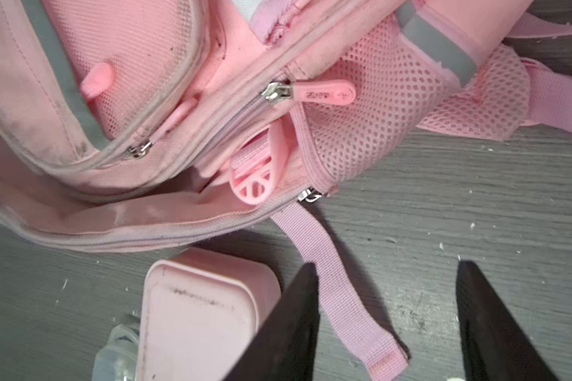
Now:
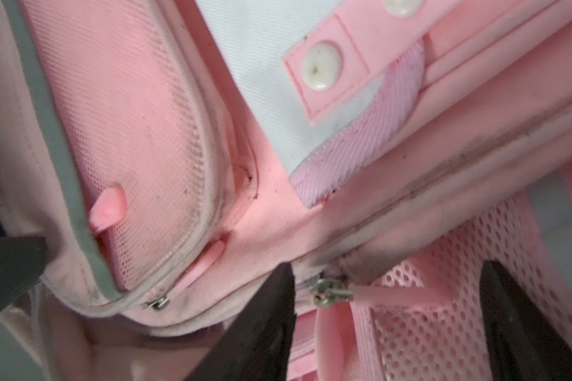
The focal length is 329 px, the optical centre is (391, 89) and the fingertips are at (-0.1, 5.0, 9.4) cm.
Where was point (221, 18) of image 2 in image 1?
out of view
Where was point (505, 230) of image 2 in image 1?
[384, 41]
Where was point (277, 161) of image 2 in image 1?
[240, 23]
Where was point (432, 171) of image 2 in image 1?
[338, 1]
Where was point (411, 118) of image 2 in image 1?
out of view
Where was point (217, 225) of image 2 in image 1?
[196, 72]
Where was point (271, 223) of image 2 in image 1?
[235, 71]
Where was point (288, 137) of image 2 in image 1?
out of view
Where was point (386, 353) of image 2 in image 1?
[316, 134]
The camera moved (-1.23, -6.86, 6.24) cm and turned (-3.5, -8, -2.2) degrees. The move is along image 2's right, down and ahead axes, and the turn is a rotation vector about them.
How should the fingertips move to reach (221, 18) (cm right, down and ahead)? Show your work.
Same point in image 1: out of view, so can't triangulate
Depth by eye ≈ 11.1 cm
Right of the camera = (x - centre x) × depth / focal length = (221 - 391) × 11.1 / 329 = -5.7 cm
Down from the camera = (y - centre y) × depth / focal length = (18 - 89) × 11.1 / 329 = -2.4 cm
From the fingertips = (right, down, depth) - fingertips = (-5.7, -2.4, 11.1) - (-0.1, 5.0, 9.4) = (-5.6, -7.4, 1.7) cm
Between the fingers? no
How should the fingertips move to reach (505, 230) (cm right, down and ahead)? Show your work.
Same point in image 1: (384, 41)
Lens distortion: small
Corrected for the turn = (384, 41) rotated by (3.5, 8, 2.2) degrees = (433, 20)
Parallax in y = 20 - 230 = -210 px
Pixels from centre = 20 - 89 = -69 px
Depth = (focal length × move down - pixels from centre × move ahead) / parallax = (329 × (-6.86) - (-69) × 6.24) / (-210) = (-2256.94 - (-430.56)) / (-210) = -1826.38 / (-210) = 8.7 cm
Right of the camera ≈ 3.0 cm
Down from the camera ≈ 3.5 cm
From the fingertips = (right, down, depth) - fingertips = (3.0, 3.5, 8.7) - (-0.1, 5.0, 9.4) = (3.1, -1.5, -0.7) cm
Between the fingers? maybe
